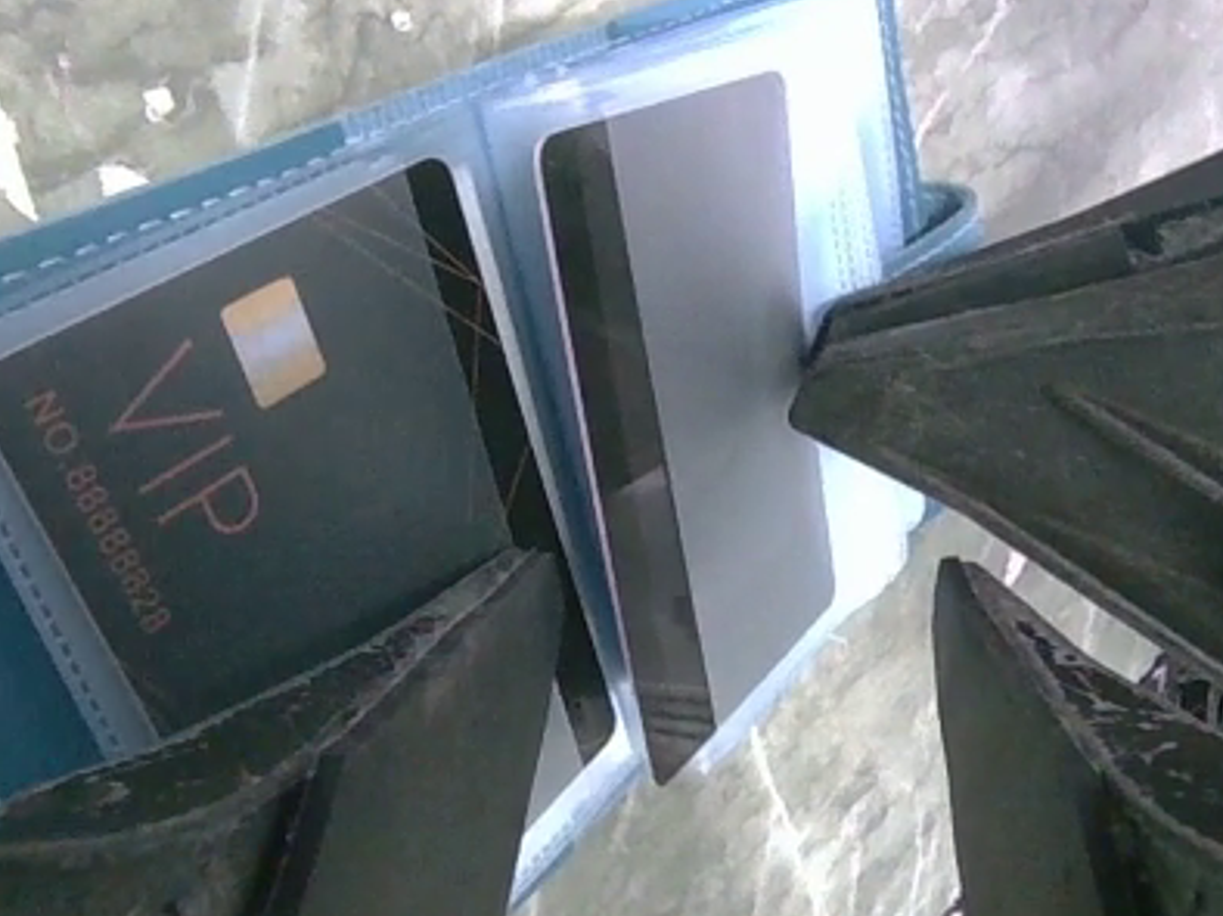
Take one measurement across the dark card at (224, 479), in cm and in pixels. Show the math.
Physical size ≈ 4.9 cm
Opposite edges: (60, 555), (500, 352)
Size in pixels = sqrt((500 - 60)^2 + (555 - 352)^2) = 485 px
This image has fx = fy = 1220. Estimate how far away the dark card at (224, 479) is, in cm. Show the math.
Depth = focal length * physical size / size in pixels = 1220 * 4.9 / 485 = 12.3 cm
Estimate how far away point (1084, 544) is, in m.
0.17
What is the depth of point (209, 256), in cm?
11.1
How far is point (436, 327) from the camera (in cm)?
13.1
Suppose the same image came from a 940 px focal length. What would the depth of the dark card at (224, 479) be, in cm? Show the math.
Depth = focal length * physical size / size in pixels = 940 * 4.9 / 485 = 9.5 cm
